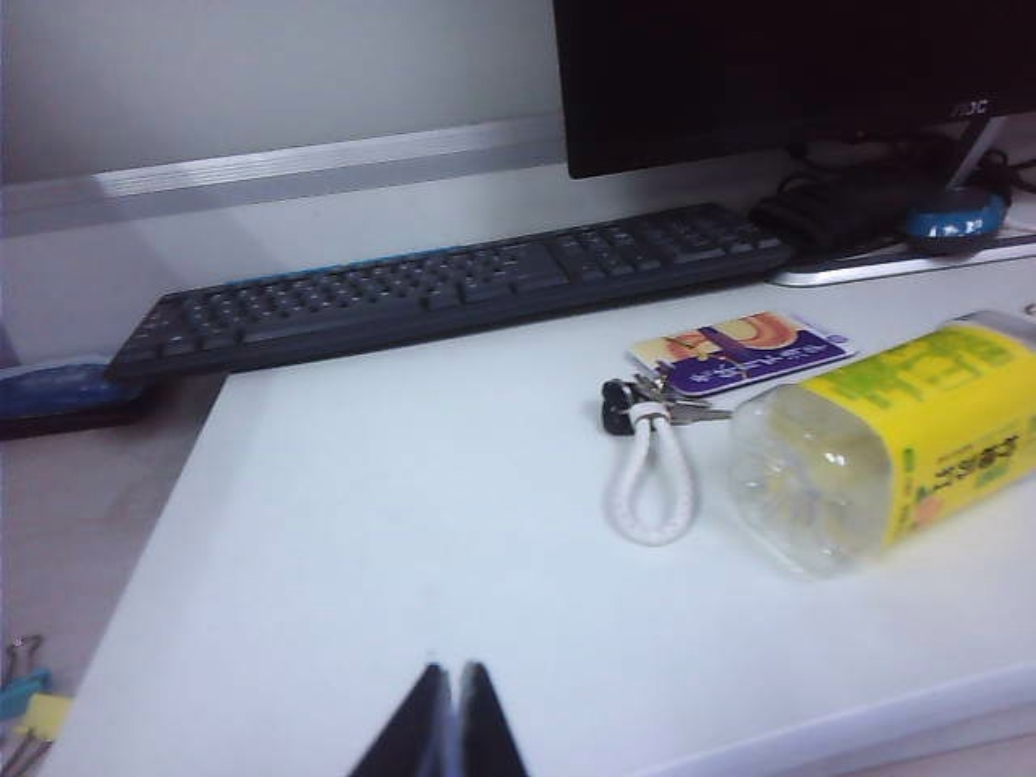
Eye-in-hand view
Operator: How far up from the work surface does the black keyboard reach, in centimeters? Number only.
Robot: 3
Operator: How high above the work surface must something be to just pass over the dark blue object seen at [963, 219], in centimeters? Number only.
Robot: 4
